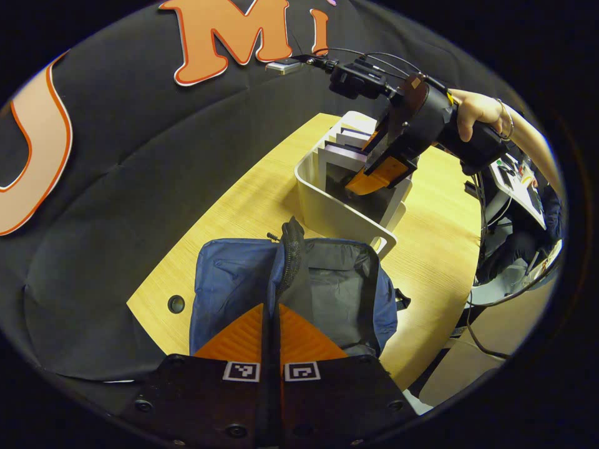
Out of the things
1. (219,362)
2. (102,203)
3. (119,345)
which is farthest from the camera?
(119,345)

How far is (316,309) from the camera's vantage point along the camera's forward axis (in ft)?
1.07

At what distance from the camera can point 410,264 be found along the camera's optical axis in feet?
1.45

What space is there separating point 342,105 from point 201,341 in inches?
53.77

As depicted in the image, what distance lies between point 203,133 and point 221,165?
0.14m

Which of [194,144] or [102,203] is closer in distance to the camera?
[102,203]

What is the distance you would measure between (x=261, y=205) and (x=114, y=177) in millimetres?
397

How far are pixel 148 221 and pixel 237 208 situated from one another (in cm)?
26.2

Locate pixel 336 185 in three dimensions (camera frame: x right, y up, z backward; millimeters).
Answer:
(73, 86, -380)

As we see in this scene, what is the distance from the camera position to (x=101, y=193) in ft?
0.66

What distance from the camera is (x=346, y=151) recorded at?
312 millimetres

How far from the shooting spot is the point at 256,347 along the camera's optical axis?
0.277 feet

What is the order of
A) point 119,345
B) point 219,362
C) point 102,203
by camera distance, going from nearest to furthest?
point 219,362 < point 102,203 < point 119,345

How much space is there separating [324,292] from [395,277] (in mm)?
203

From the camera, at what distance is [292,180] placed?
2.001 feet

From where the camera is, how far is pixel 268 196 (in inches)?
22.76

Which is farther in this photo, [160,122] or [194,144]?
[194,144]

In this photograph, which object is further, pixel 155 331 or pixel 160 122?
pixel 155 331

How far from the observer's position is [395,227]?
1.643 feet

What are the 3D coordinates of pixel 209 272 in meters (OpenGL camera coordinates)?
(-0.173, -0.109, -0.352)

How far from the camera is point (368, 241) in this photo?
0.41 meters

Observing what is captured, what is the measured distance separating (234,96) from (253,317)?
18.74 inches

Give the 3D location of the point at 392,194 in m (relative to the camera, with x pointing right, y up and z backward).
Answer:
(0.159, 0.058, -0.311)
